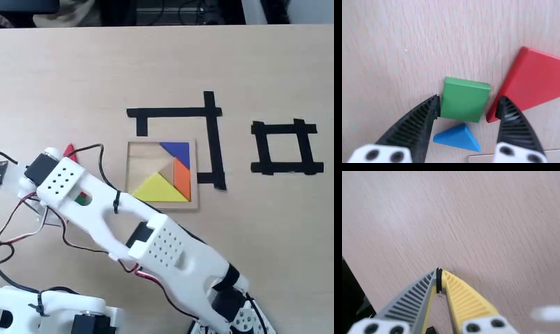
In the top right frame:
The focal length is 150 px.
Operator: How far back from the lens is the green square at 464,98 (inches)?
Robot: 4.9 inches
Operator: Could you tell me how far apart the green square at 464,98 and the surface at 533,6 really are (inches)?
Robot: 3.2 inches
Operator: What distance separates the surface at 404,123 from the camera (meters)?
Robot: 0.096 meters
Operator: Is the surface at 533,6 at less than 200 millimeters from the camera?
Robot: yes
